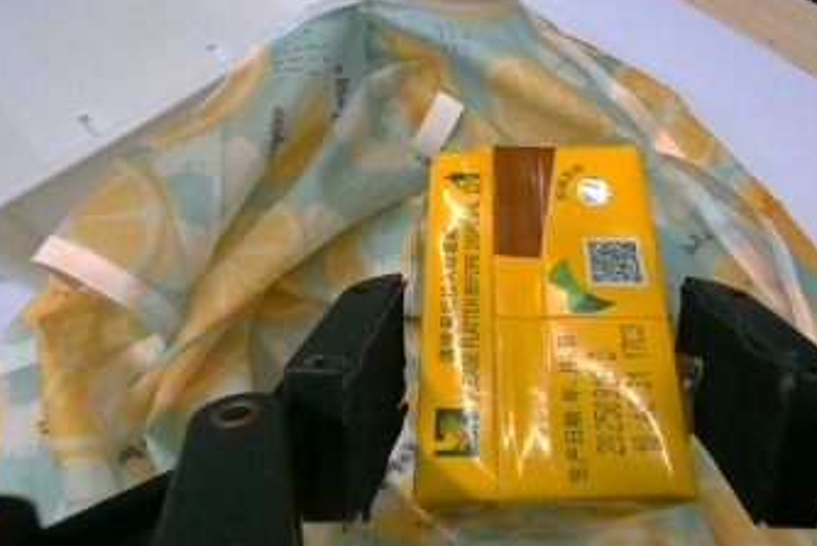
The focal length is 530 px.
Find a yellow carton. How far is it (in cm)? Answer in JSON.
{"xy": [551, 427], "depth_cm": 8.6}
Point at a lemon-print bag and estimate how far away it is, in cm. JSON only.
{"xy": [258, 206], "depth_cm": 15.4}
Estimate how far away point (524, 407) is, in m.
0.087
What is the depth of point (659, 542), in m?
0.160
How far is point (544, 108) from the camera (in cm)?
18.6
